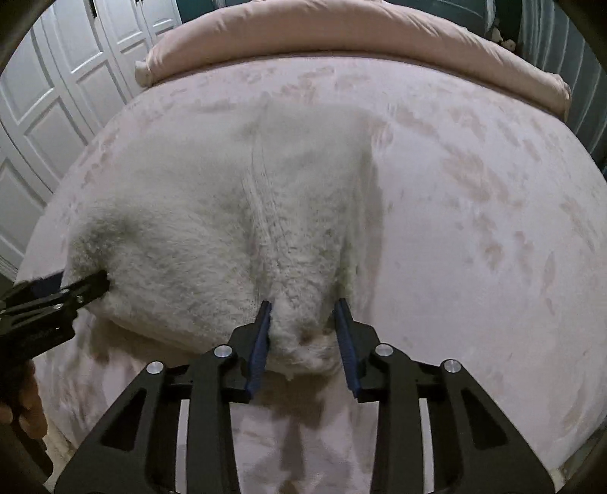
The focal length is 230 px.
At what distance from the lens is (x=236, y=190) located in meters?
0.13

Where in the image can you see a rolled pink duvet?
(342,42)

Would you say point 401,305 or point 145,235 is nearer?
point 145,235

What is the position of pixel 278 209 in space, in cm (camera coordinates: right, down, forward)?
(-1.3, -2.1, 12.1)

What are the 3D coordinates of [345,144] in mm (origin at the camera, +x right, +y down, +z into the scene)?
(28, -69, 142)

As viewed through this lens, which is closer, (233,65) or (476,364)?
(476,364)

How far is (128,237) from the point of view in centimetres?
12.0

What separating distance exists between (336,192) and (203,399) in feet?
0.36

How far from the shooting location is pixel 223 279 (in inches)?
4.50

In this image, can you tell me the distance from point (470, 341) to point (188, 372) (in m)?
0.17

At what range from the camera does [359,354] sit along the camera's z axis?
76mm

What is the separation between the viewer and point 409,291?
0.15m

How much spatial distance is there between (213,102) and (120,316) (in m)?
0.39

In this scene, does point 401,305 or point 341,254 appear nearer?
point 341,254

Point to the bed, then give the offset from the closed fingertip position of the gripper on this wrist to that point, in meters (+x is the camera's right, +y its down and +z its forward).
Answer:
(474, 213), offset (0.165, -0.072, 0.052)

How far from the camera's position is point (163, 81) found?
1.705 ft

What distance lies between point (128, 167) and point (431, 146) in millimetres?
318

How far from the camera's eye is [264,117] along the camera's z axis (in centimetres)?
17.1

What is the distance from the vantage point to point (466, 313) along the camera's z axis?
0.457 feet
